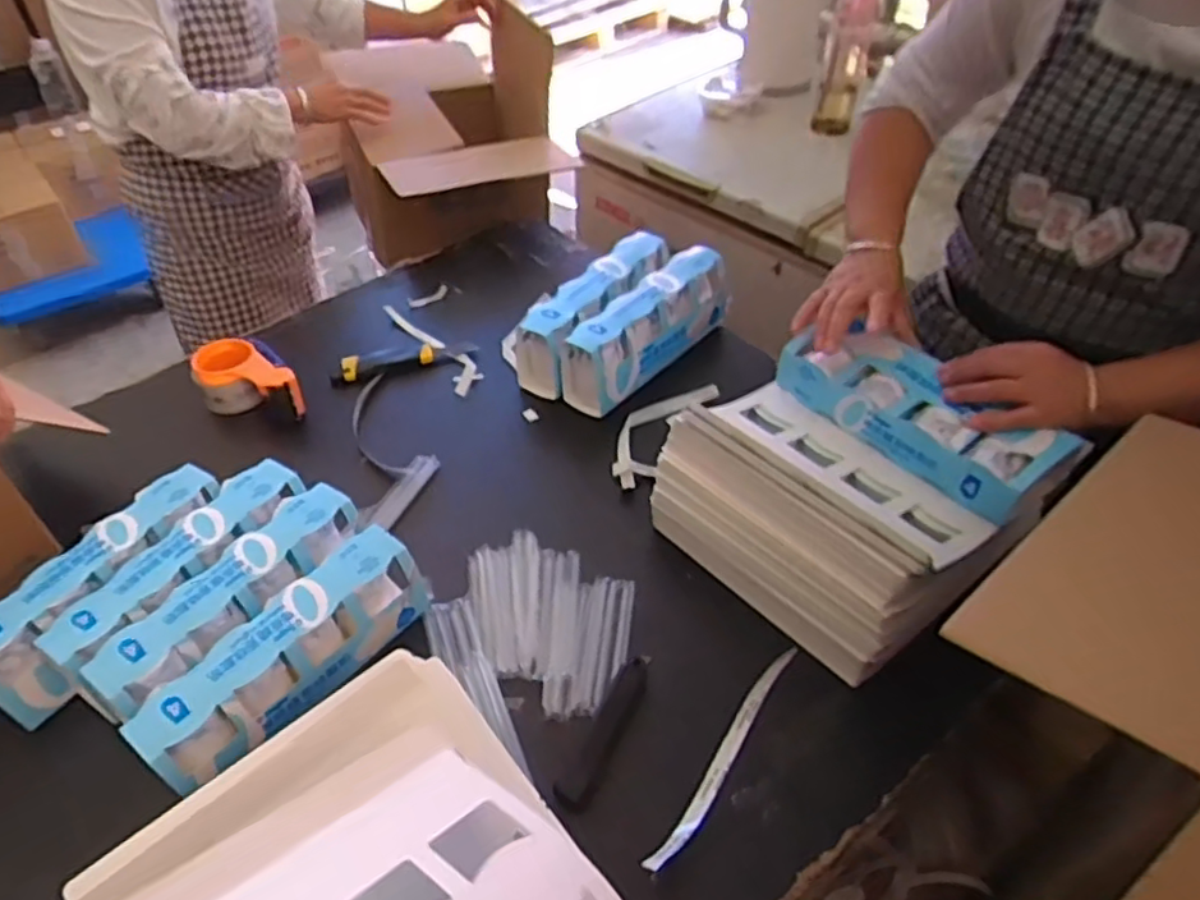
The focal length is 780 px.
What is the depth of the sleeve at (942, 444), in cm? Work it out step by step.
Endpoints: (787, 344), (1054, 487)
Actual size ≈ 31.6 cm
Size in the image = √((1054 - 787)² + (487 - 344)²) = 303 px
Depth = focal length × actual size / size in the image = 780 × 31.6 / 303 = 81.3 cm
